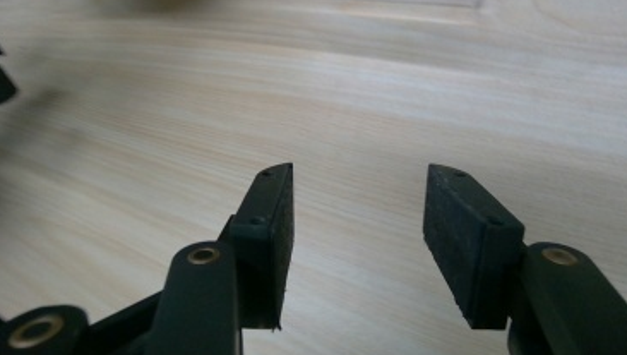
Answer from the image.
Quick one: depth of pixel column 588, row 261?
(A) 12.6 centimeters
(B) 6.6 centimeters
B

Pixel column 324, row 194 or pixel column 134, row 144, which one's closer?
(A) pixel column 324, row 194
(B) pixel column 134, row 144
A

Less than 40 centimeters between the lens and pixel column 386, row 318?
(A) No
(B) Yes
B

Give me the range from the camera to pixel column 525, row 69.
(A) 15.2 centimeters
(B) 26.6 centimeters
A

Range to pixel column 4, row 163?
(A) 6.6 centimeters
(B) 29.5 centimeters
(C) 14.0 centimeters
(D) 62.3 centimeters
B

Camera distance of pixel column 410, row 187?
(A) 28.1 centimeters
(B) 16.4 centimeters
B

Distance from pixel column 324, row 194 to pixel column 525, row 69?
(A) 73.3 centimeters
(B) 10.3 centimeters
(C) 19.9 centimeters
(D) 38.2 centimeters
B

